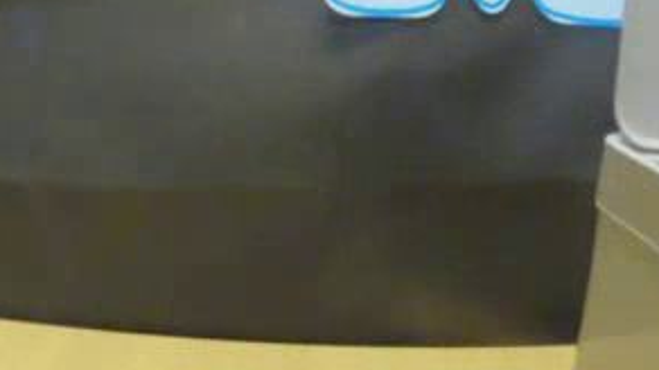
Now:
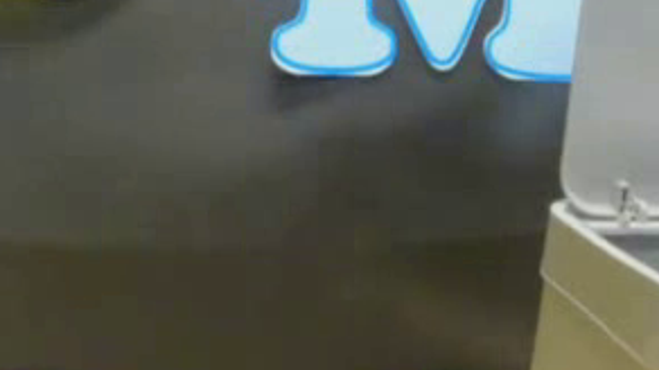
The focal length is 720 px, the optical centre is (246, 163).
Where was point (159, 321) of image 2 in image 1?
[212, 266]
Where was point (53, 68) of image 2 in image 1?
[107, 16]
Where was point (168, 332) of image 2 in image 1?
[221, 278]
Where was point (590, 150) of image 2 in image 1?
[641, 85]
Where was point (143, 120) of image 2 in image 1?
[197, 65]
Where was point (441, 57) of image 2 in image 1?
[490, 0]
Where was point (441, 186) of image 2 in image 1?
[492, 130]
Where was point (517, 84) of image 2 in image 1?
[566, 29]
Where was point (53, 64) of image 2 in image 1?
[107, 11]
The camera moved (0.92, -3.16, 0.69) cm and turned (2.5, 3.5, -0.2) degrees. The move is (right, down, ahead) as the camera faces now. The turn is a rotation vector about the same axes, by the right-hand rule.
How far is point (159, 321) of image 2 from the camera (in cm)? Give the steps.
In image 1: (212, 266)
Lens distortion: too large to triangulate
Estimated depth ≈ 74.0 cm
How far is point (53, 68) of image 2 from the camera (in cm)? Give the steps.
In image 1: (107, 16)
Lens distortion: too large to triangulate
Estimated depth ≈ 69.7 cm
